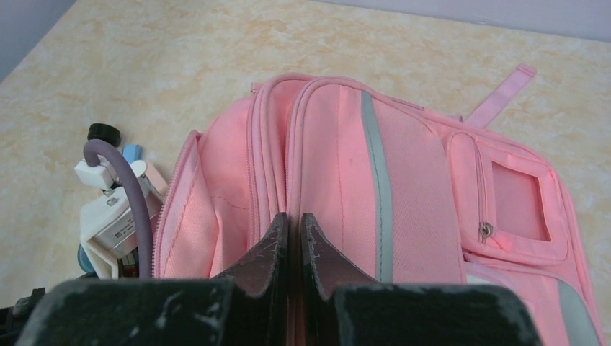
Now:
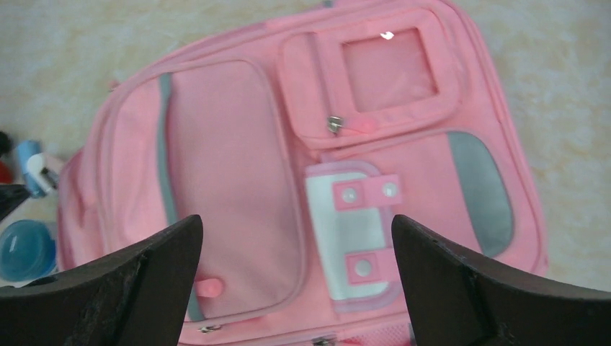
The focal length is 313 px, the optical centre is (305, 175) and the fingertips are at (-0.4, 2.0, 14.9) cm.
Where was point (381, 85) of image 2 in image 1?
[507, 212]
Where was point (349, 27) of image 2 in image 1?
[496, 150]
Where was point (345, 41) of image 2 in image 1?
[493, 160]
